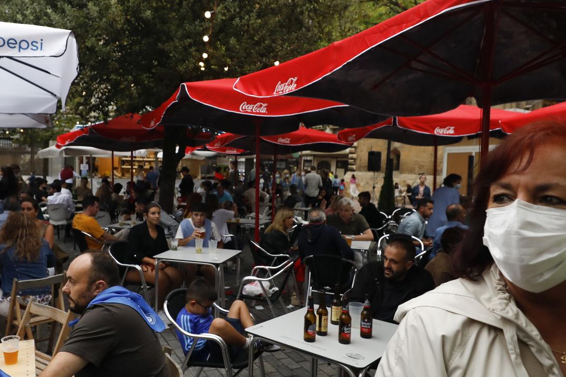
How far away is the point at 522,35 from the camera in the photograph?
14.0ft

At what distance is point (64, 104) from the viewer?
19.7ft

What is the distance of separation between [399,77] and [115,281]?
3.39 meters

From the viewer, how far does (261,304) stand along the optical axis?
7.37 metres

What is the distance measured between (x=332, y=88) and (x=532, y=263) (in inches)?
140

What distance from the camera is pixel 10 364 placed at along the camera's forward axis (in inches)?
115

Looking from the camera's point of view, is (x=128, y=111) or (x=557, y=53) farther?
(x=128, y=111)

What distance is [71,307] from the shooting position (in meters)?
3.06

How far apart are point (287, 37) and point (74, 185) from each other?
1084cm

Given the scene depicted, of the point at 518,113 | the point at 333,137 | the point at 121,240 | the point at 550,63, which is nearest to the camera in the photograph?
the point at 550,63

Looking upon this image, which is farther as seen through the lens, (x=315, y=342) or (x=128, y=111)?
(x=128, y=111)

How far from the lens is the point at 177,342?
5.86 metres

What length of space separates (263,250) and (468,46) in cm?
411

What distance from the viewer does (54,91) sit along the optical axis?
634 centimetres

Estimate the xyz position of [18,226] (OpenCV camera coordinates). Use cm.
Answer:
(-286, 41, 506)

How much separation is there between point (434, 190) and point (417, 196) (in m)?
6.89

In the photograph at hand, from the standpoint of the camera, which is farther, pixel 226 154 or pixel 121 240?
pixel 226 154

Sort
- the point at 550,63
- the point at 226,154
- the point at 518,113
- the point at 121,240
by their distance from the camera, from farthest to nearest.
the point at 226,154
the point at 518,113
the point at 121,240
the point at 550,63

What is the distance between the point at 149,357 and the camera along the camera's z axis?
8.76ft

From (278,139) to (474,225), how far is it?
10474 mm

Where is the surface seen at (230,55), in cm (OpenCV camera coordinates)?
(-118, -286, 1073)

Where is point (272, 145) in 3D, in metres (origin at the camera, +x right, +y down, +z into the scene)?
(-0.36, -1.24, 14.50)

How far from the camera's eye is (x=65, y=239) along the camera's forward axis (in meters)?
12.0
